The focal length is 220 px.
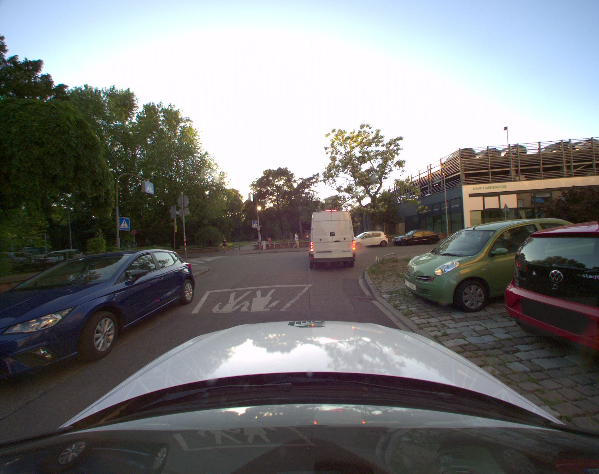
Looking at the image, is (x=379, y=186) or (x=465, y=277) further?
(x=379, y=186)

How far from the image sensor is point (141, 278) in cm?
391

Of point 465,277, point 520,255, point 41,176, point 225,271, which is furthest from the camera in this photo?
point 225,271

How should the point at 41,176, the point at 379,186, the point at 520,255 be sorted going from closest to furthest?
1. the point at 520,255
2. the point at 41,176
3. the point at 379,186

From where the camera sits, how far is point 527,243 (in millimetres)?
2912

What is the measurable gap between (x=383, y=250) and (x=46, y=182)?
56.7ft

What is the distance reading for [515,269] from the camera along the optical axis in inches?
118

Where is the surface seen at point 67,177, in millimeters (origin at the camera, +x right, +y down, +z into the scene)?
(-6606, -1603, 6275)

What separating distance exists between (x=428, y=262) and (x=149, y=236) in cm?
3081

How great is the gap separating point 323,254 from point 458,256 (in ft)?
18.2

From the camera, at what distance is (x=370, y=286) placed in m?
6.33

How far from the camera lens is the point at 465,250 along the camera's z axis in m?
4.54

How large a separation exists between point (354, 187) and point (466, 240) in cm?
1942

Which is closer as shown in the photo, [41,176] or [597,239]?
[597,239]

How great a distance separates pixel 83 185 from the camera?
6647 mm

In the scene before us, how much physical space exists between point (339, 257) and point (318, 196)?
57.6 metres

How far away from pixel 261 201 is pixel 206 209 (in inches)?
473

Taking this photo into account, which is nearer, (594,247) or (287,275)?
(594,247)

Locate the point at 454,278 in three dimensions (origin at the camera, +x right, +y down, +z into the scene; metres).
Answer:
(2.75, 0.76, 4.09)

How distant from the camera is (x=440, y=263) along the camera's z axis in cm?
443

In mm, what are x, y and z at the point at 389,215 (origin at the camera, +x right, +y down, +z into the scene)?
(14170, -3354, 37087)

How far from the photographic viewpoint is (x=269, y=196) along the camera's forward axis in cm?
4196

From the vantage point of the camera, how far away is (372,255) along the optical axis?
48.7 feet
